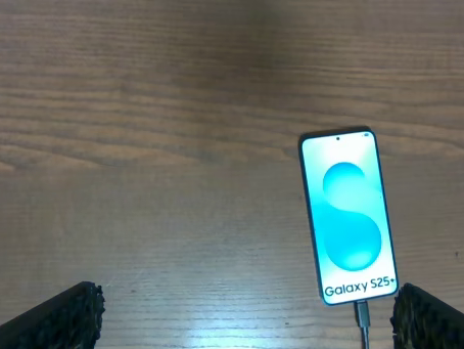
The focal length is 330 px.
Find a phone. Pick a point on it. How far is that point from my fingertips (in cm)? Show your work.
Where the fingertips would meet: at (247, 302), depth ≈ 9.5 cm
Phone: at (337, 153), depth ≈ 31.2 cm
Forward = object depth - fingertip depth = 31.2 - 9.5 = 21.7 cm
Right of the fingertips ≈ 8.3 cm
Down from the fingertips ≈ -6.4 cm
Total distance = √(forward² + right² + down²) = √(21.7² + 8.3² + (-6.4)²) = 24.1 cm
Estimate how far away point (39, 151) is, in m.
0.292
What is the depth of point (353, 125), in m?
0.325
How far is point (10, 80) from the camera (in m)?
0.293
